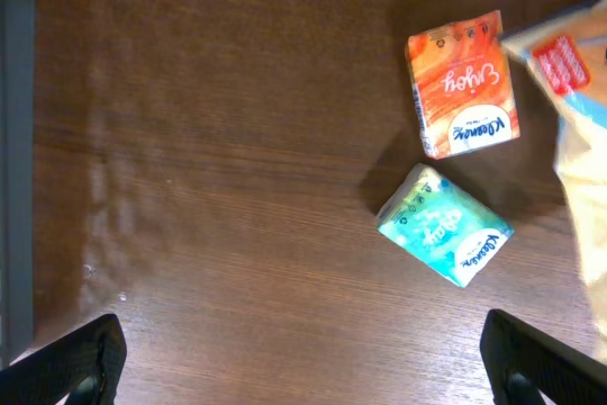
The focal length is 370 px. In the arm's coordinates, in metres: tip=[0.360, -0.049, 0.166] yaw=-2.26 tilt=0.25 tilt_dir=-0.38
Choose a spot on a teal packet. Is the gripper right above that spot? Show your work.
Teal packet: at (435, 221)
Going straight down, the gripper lands at: (323, 197)
Offset right in the image ≈ 0.072 m
Offset up in the image ≈ -0.008 m
Image right, in the arm's axes = (cos(yaw), sin(yaw)) = (cos(-2.26), sin(-2.26)) = (-0.636, -0.772)
Image up, in the arm's axes = (-sin(yaw), cos(yaw)) = (0.772, -0.636)
Move = offset right × image right + offset up × image up = 0.072 × (-0.636, -0.772) + (-0.008) × (0.772, -0.636) = (-0.052, -0.050) m
Goal = tip + move = (0.360, -0.049) + (-0.052, -0.050) = (0.308, -0.099) m
Distance to move = √((-0.052)² + (-0.050)²) = 0.072 m
Lined up (within 0.02 m)? 0.072 ≥ 0.02, so no
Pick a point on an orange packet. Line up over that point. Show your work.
Orange packet: at (463, 95)
Going straight down, the gripper lands at: (323, 197)
Offset right in the image ≈ 0.081 m
Offset up in the image ≈ 0.071 m
Image right, in the arm's axes = (cos(yaw), sin(yaw)) = (cos(-2.26), sin(-2.26)) = (-0.636, -0.772)
Image up, in the arm's axes = (-sin(yaw), cos(yaw)) = (0.772, -0.636)
Move = offset right × image right + offset up × image up = 0.081 × (-0.636, -0.772) + 0.071 × (0.772, -0.636) = (0.003, -0.108) m
Goal = tip + move = (0.360, -0.049) + (0.003, -0.108) = (0.363, -0.157) m
Distance to move = √(0.003² + (-0.108)²) = 0.108 m
Lined up already (within 0.02 m)? 0.108 ≥ 0.02, so no
